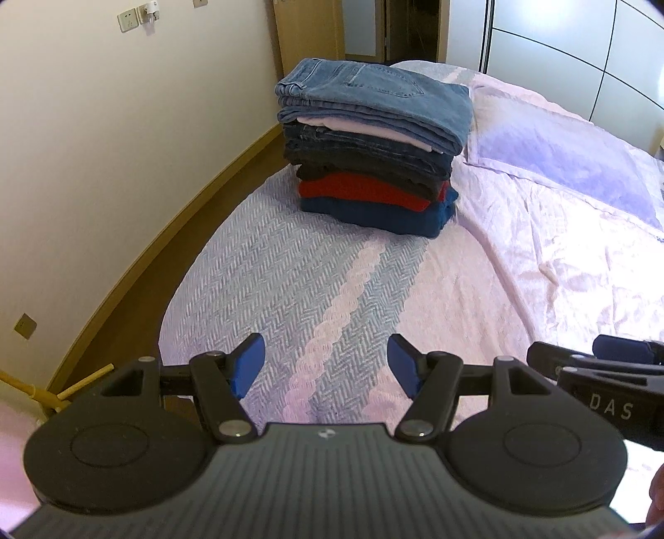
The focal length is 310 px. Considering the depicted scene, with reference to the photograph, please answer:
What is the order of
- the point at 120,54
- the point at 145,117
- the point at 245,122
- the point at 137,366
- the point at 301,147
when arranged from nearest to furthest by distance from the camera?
the point at 137,366, the point at 301,147, the point at 120,54, the point at 145,117, the point at 245,122

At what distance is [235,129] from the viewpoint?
58.21 inches

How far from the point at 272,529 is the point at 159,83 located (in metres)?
1.391

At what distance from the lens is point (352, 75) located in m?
0.458

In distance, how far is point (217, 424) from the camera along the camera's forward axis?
0.061 m

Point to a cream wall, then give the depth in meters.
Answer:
(104, 137), 0.844 meters

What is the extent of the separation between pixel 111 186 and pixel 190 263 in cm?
49.6

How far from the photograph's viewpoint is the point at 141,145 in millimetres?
1019

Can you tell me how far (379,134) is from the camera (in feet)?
1.453

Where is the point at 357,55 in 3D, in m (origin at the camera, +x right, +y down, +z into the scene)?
(0.285, -2.147, 2.575)

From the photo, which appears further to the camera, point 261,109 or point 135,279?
point 261,109

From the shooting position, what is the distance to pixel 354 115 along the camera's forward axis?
1.407 ft

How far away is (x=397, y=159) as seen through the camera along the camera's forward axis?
0.462m

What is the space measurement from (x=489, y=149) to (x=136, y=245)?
54.61 inches

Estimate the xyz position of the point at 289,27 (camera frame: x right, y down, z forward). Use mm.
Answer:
(-223, -1334, 1321)

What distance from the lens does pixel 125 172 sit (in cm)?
100.1

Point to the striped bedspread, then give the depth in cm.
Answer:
(316, 282), 46.1 cm

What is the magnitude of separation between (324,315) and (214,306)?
167mm

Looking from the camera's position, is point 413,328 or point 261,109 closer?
point 413,328

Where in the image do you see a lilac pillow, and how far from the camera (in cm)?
(556, 154), 63.0 cm
